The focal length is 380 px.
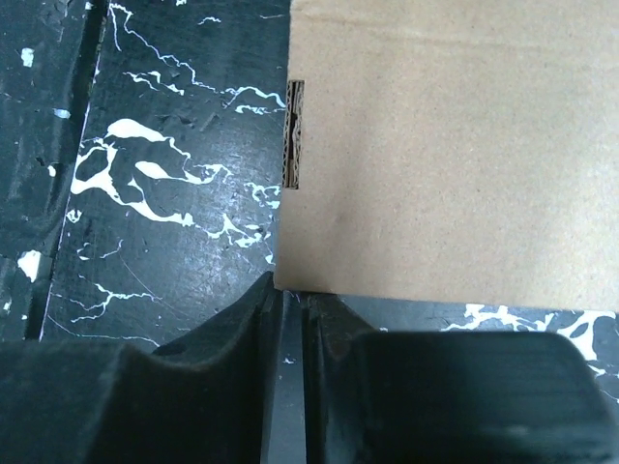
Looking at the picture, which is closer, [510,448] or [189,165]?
[510,448]

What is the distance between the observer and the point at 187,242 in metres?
0.172

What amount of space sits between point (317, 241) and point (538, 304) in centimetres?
7.3

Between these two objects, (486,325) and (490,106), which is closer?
(490,106)

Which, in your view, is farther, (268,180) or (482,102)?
(268,180)

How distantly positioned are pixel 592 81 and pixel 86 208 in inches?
7.86

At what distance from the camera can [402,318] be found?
0.171 m

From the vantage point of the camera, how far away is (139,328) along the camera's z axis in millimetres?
177

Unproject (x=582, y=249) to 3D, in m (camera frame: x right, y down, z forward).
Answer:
(0.086, 0.004, 0.118)

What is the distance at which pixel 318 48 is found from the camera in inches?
4.49

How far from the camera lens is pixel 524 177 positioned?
0.116 meters

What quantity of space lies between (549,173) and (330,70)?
0.244 ft

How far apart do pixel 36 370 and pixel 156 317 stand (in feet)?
0.514

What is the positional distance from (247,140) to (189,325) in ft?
0.290

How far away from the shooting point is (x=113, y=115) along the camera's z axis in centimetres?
16.8

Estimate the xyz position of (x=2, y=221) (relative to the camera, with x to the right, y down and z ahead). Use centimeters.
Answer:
(-14.5, -0.6, 17.7)

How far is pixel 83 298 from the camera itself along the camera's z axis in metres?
0.177

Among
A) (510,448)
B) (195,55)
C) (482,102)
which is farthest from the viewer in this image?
(195,55)

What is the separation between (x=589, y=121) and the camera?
0.377 feet

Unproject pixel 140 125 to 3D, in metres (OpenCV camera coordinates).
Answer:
(-0.075, -0.049, 0.168)

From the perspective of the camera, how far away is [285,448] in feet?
0.592

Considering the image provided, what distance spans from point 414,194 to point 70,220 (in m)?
0.154

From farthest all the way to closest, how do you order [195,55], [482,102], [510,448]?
[195,55] → [482,102] → [510,448]
